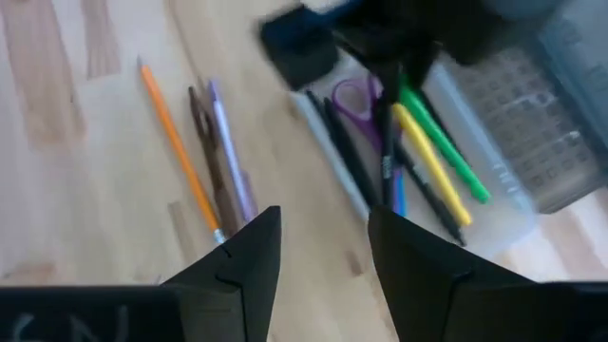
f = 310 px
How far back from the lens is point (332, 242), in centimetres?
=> Its depth is about 25.8 centimetres.
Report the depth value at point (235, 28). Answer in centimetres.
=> 29.3 centimetres.
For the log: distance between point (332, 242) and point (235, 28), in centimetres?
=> approx 21.8 centimetres
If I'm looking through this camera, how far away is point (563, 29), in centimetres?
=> 31.3 centimetres.
